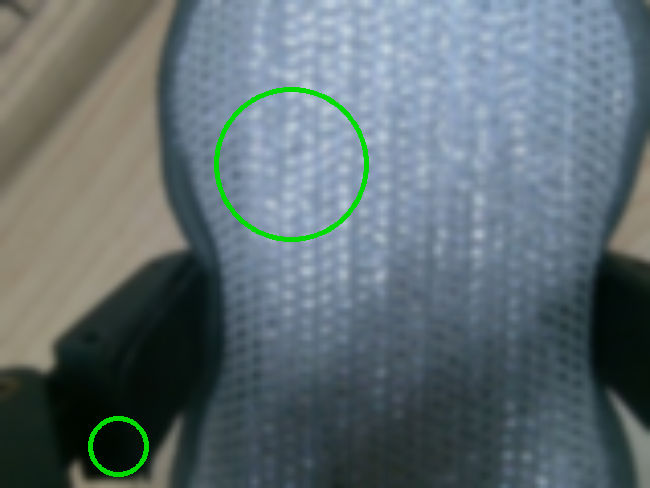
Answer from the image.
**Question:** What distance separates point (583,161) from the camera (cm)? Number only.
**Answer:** 7.3

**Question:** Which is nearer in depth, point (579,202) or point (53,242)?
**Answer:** point (579,202)

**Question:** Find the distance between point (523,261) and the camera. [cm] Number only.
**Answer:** 7.4

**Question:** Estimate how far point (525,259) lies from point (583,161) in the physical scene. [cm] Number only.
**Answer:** 1.9

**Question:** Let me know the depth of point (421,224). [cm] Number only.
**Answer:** 7.5

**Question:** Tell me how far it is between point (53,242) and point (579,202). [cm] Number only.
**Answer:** 13.5

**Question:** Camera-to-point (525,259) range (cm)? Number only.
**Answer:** 7.4

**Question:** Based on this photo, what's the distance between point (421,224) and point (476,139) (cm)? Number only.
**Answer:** 1.7

